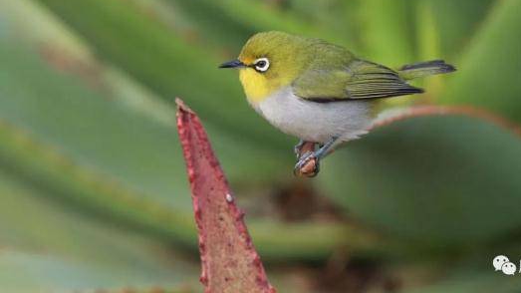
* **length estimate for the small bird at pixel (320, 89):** 10.2 cm
